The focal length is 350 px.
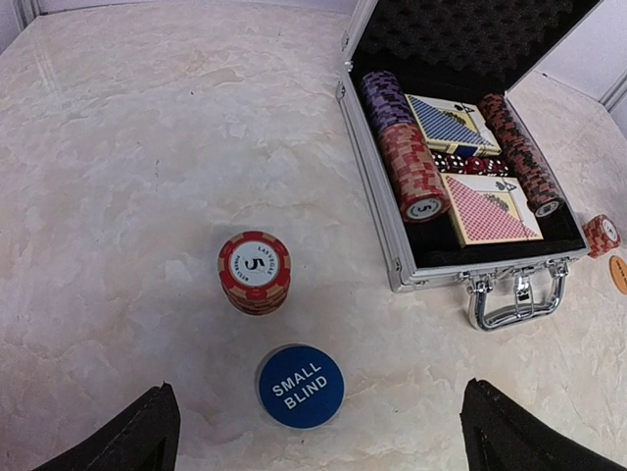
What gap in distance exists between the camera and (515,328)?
0.233m

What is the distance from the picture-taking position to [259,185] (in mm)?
251

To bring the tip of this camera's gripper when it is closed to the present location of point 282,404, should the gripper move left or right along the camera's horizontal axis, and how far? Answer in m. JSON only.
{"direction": "left", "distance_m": 0.019}

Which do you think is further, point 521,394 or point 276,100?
point 276,100

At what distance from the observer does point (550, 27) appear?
24.2cm

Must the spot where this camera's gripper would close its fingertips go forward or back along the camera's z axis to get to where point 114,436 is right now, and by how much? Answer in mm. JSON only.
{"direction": "back", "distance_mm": 32}

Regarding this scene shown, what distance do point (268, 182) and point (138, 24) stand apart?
0.305 m

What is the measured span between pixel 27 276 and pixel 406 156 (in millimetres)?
281

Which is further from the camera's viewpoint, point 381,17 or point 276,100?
point 276,100

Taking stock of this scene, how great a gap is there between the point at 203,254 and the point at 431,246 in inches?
6.19

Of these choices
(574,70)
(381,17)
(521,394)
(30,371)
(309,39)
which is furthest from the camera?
(574,70)

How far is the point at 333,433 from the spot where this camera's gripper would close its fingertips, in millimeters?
104

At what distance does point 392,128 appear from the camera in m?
0.253

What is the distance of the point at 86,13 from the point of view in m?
0.344

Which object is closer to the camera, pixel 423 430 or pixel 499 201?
pixel 423 430

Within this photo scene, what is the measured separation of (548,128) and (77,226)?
0.559 m

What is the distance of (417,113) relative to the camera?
29.4 cm

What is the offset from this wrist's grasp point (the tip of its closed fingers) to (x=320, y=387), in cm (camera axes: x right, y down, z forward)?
(0.2, 3.6, 9.2)

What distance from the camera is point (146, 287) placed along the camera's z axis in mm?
197

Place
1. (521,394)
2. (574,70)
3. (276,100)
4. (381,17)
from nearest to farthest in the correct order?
(521,394) → (381,17) → (276,100) → (574,70)

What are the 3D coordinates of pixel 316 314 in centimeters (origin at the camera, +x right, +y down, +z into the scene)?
(0.1, 4.9, 21.2)

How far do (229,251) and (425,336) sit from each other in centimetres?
13.8

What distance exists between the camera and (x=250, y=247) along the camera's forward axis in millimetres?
188

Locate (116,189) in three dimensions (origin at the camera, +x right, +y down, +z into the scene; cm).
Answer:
(-14.6, -3.4, 22.5)

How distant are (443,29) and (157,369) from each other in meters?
0.351

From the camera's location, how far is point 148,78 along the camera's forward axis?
0.949ft

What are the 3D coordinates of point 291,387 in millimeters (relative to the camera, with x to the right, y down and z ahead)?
(-13, 85, 184)
